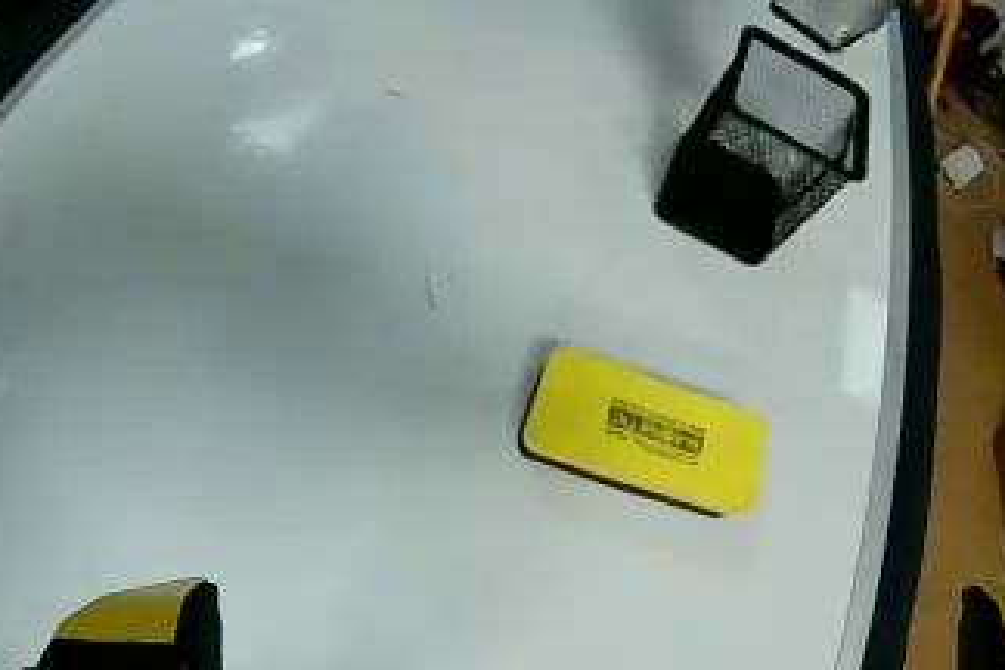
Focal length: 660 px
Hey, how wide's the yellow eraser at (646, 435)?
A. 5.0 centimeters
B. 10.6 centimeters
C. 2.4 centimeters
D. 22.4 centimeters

A. 5.0 centimeters

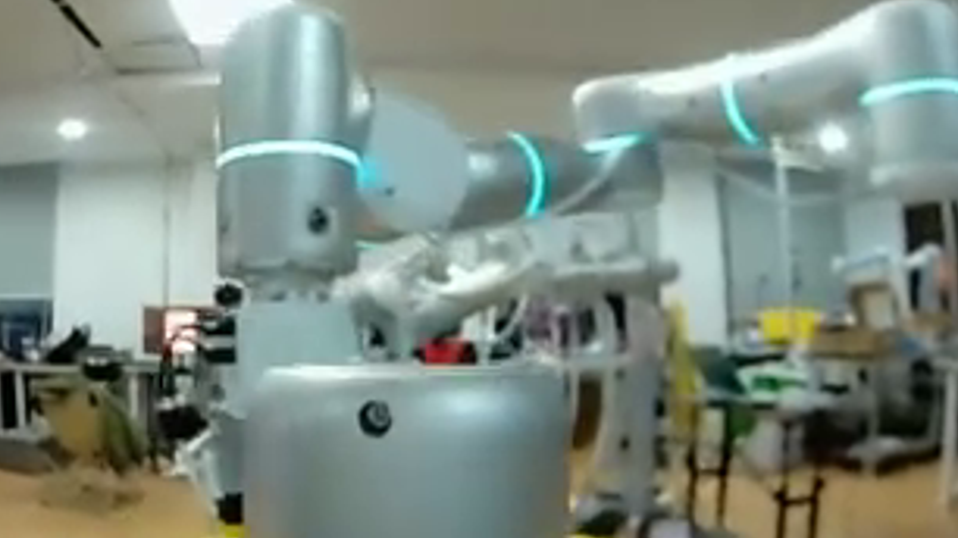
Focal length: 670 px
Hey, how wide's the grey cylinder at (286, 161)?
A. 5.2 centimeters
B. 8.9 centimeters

B. 8.9 centimeters

